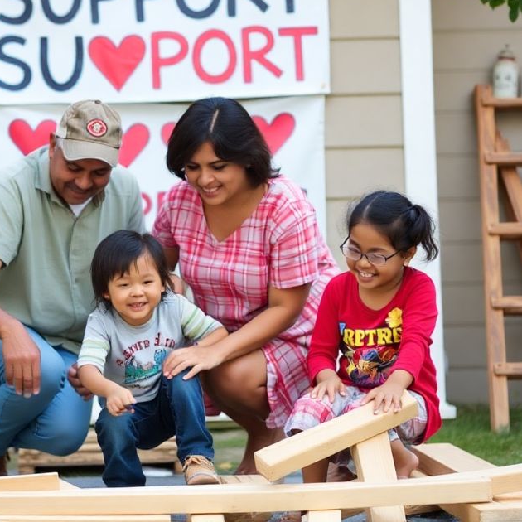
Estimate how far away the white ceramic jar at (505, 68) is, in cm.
550.4
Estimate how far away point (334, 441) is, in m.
2.60
